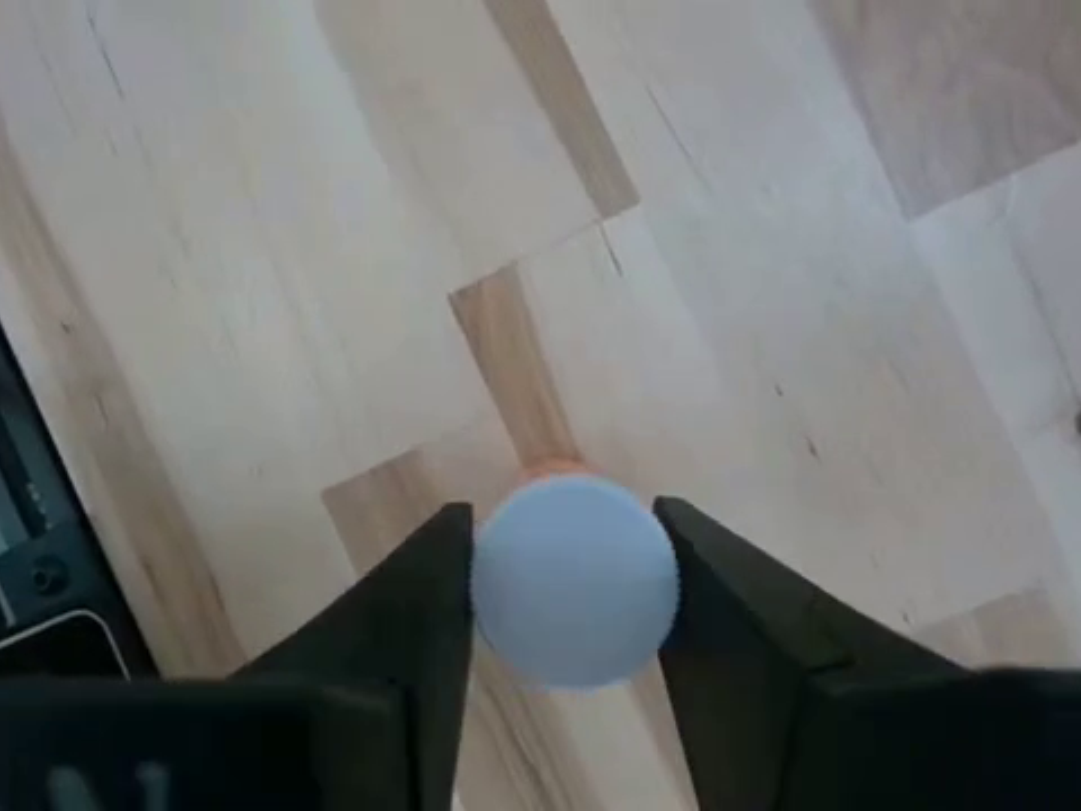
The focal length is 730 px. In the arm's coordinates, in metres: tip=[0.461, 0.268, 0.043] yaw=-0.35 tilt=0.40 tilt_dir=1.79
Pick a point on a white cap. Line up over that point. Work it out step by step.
White cap: at (573, 580)
Where the gripper would land: (551, 532)
Error right in the picture ≈ 0.006 m
Error up in the picture ≈ -0.002 m
Picture right, in the arm's axes = (cos(yaw), sin(yaw)) = (cos(-0.35), sin(-0.35)) = (0.939, -0.343)
Picture up, in the arm's axes = (-sin(yaw), cos(yaw)) = (0.343, 0.939)
Move = error right × picture right + error up × picture up = 0.006 × (0.939, -0.343) + (-0.002) × (0.343, 0.939) = (0.005, -0.004) m
Goal = tip + move = (0.461, 0.268) + (0.005, -0.004) = (0.466, 0.264) m
Length of the move = √(0.005² + (-0.004)²) = 0.006 m
Lined up before the move (within 0.02 m)? 0.006 < 0.02, so yes
